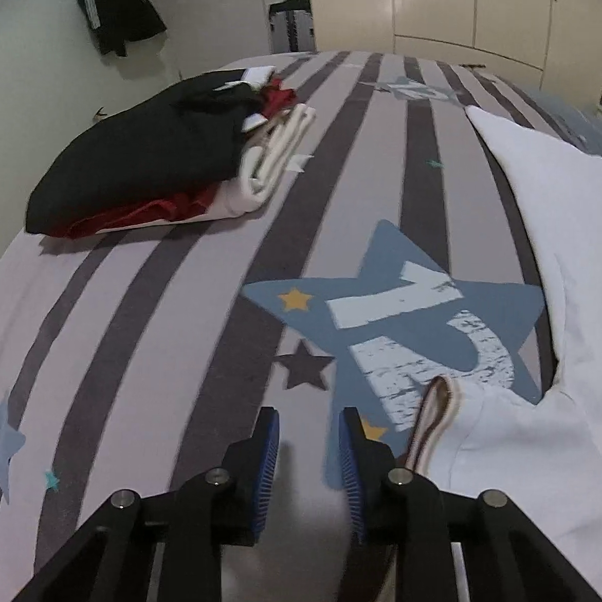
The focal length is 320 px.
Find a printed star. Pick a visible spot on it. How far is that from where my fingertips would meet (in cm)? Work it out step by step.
Where the fingertips would meet: pixel (309, 414), depth ≈ 13.1 cm
Printed star: pixel (304, 367), depth ≈ 17.6 cm
Forward = object depth − fingertip depth = 17.6 − 13.1 = 4.5 cm
Right of the fingertips ≈ -0.3 cm
Down from the fingertips ≈ -1.5 cm
Distance = √(forward² + right² + down²) = √(4.5² + (-0.3)² + (-1.5)²) = 4.8 cm
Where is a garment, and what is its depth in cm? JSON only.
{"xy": [181, 140], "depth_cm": 21.6}
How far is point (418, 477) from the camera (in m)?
0.077
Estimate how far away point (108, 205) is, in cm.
23.0
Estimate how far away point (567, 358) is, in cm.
15.2
